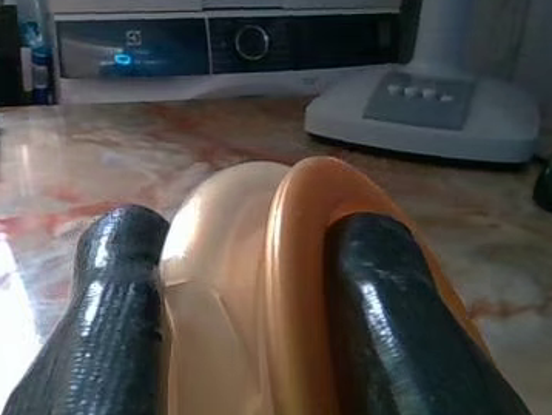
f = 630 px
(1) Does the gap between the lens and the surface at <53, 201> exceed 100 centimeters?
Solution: no
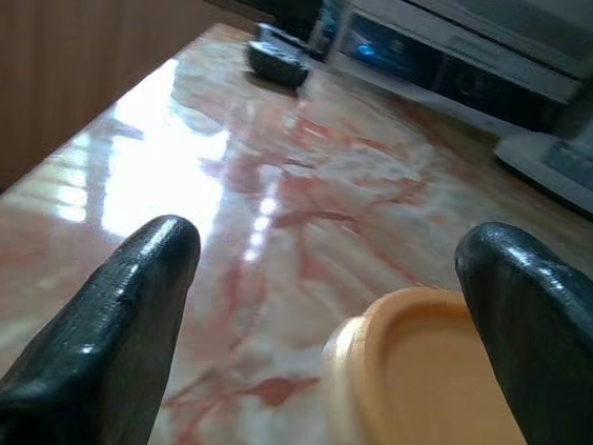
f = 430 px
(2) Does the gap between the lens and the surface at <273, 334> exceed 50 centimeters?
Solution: no
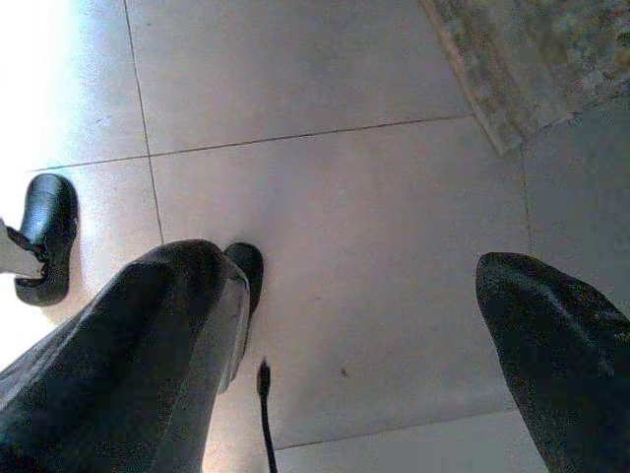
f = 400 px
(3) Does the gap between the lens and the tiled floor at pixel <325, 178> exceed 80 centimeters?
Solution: no
